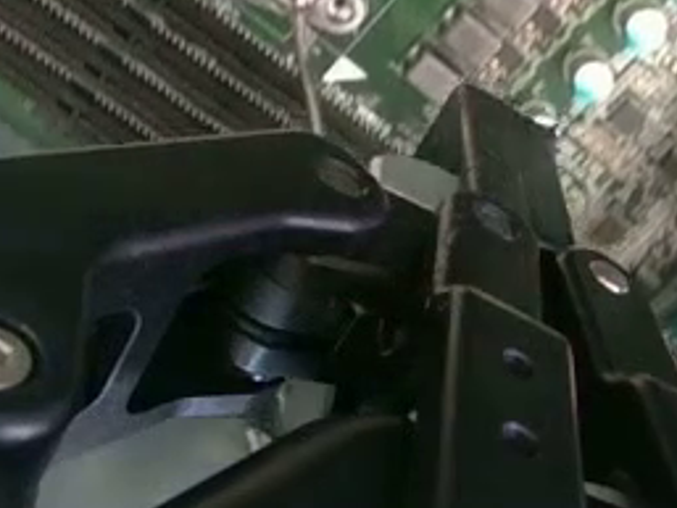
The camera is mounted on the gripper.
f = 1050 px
Say whether the surface at (38, 406) is located less than 5.5 centimeters from the camera that shot this. (yes/no)
Answer: No.
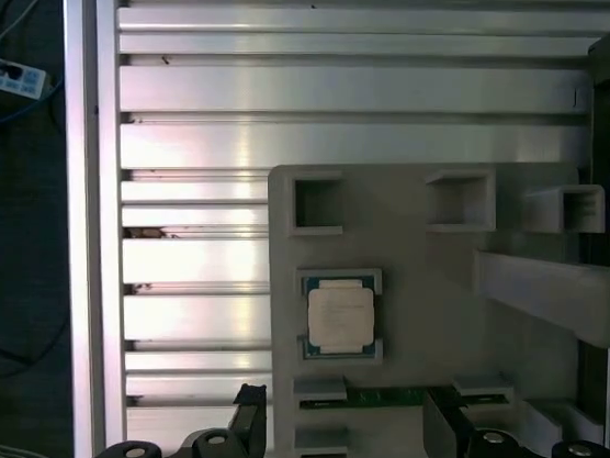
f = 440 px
Say whether the tall post at (566, 288) is located less than 10 centimeters from the camera that shot this. (yes/no)
Answer: No.
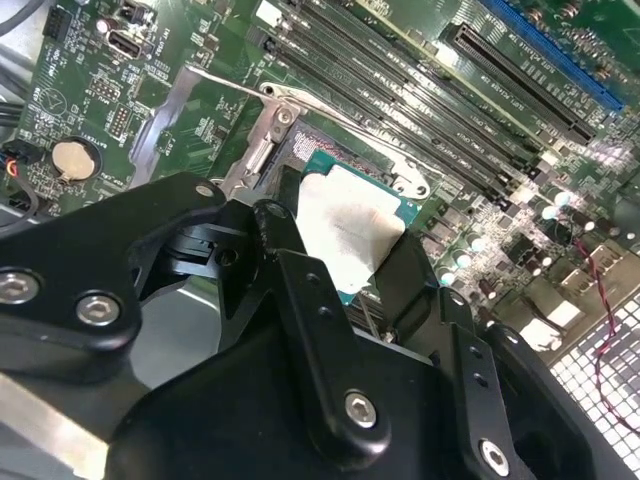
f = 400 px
Say whether the cpu at (345, 235) is located less than 7 centimeters from the camera that shot this. (yes/no)
Answer: No.
